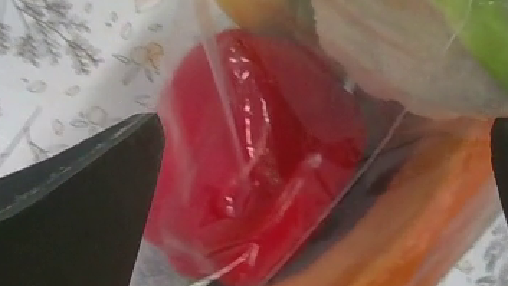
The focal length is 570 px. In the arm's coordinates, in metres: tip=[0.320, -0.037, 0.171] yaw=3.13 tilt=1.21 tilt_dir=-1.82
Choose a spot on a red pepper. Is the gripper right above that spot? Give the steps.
Red pepper: at (265, 132)
Where the gripper would land: (271, 143)
Error right in the picture ≈ -0.001 m
Error up in the picture ≈ 0.004 m
Picture right, in the arm's axes = (cos(yaw), sin(yaw)) = (cos(3.13), sin(3.13)) = (-1.000, 0.012)
Picture up, in the arm's axes = (-sin(yaw), cos(yaw)) = (-0.012, -1.000)
Move = error right × picture right + error up × picture up = -0.001 × (-1.000, 0.012) + 0.004 × (-0.012, -1.000) = (0.001, -0.004) m
Goal = tip + move = (0.320, -0.037) + (0.001, -0.004) = (0.321, -0.041) m
Distance to move = √(0.001² + (-0.004)²) = 0.004 m
Lined up (within 0.02 m)? 0.004 < 0.02, so yes
